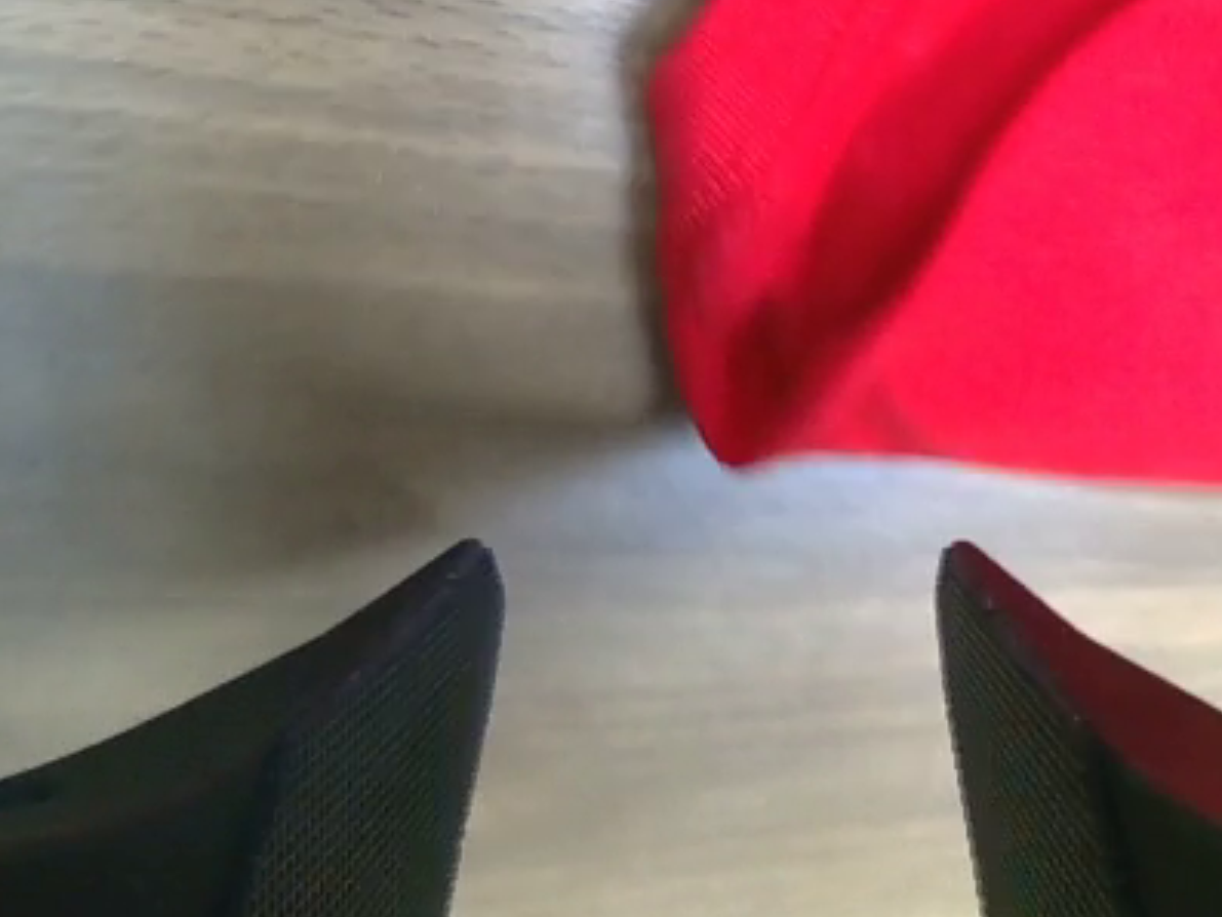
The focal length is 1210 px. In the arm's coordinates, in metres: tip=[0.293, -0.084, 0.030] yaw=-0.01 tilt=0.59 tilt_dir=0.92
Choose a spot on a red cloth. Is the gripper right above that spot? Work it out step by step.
Red cloth: at (1201, 78)
Where the gripper would land: (654, 487)
Gap right in the picture ≈ 0.082 m
Gap up in the picture ≈ 0.052 m
Picture right, in the arm's axes = (cos(yaw), sin(yaw)) = (cos(-0.01), sin(-0.01)) = (1.000, -0.010)
Picture up, in the arm's axes = (-sin(yaw), cos(yaw)) = (0.010, 1.000)
Move = gap right × picture right + gap up × picture up = 0.082 × (1.000, -0.010) + 0.052 × (0.010, 1.000) = (0.083, 0.051) m
Target = tip + move = (0.293, -0.084) + (0.083, 0.051) = (0.376, -0.033) m
Length of the move = √(0.083² + 0.051²) = 0.097 m
Lined up (within 0.02 m)? 0.097 ≥ 0.02, so no
